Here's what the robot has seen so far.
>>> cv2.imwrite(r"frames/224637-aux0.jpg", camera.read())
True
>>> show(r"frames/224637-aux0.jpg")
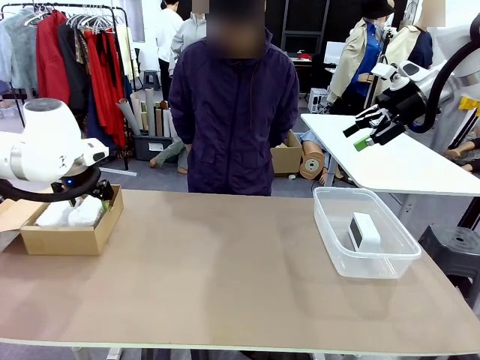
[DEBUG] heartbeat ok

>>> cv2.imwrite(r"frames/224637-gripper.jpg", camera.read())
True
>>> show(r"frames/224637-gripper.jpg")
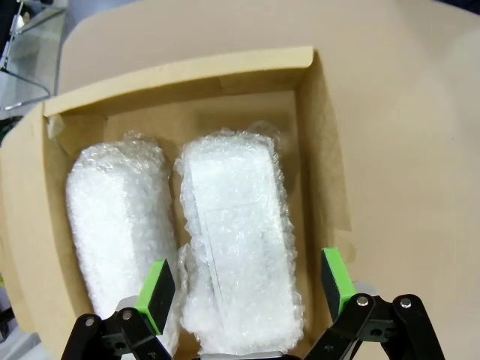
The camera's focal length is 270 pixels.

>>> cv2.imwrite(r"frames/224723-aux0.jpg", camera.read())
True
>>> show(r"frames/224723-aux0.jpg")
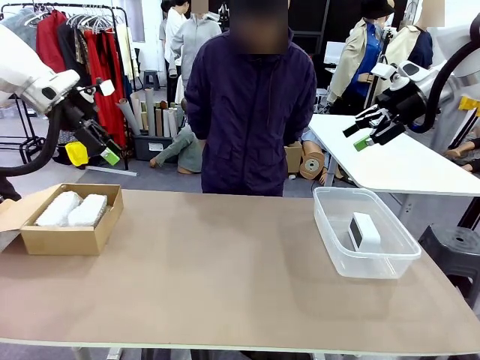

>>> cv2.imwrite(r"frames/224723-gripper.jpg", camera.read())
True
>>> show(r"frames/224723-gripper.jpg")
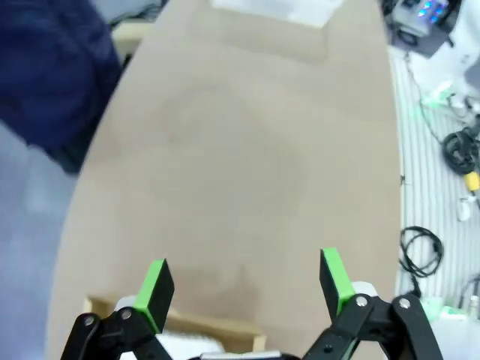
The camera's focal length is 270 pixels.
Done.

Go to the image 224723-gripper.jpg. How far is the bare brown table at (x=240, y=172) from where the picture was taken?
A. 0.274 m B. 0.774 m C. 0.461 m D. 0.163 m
C
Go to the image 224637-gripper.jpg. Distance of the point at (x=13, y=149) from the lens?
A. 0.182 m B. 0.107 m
A
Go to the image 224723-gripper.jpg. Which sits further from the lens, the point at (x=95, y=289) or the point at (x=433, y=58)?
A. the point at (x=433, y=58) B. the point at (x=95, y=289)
A
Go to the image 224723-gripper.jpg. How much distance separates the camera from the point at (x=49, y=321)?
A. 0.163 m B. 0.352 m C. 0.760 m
B
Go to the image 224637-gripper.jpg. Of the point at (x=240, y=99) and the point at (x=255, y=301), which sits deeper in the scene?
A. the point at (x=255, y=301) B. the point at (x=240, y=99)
B
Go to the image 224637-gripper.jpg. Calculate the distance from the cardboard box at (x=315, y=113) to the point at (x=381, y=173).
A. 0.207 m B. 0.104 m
B
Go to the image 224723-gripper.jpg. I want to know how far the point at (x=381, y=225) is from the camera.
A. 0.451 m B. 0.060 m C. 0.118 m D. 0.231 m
A
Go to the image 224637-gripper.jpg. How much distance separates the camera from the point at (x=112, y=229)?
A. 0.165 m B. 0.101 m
A
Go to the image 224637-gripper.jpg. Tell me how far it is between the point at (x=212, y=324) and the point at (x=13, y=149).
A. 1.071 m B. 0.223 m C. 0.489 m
B
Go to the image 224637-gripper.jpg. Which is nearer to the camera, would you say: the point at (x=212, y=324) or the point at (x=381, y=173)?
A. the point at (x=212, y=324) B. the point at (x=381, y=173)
A
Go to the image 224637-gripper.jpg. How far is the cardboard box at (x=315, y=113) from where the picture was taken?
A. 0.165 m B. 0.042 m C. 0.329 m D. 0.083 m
A
